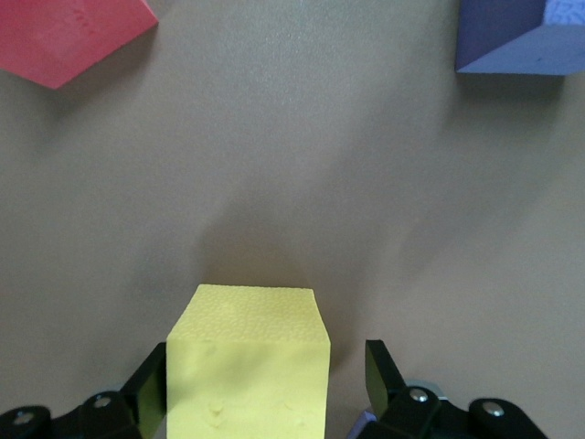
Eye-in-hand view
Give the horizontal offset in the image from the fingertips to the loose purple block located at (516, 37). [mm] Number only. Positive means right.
95
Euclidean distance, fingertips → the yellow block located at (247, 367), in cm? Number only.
3.8
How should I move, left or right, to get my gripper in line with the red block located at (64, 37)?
left
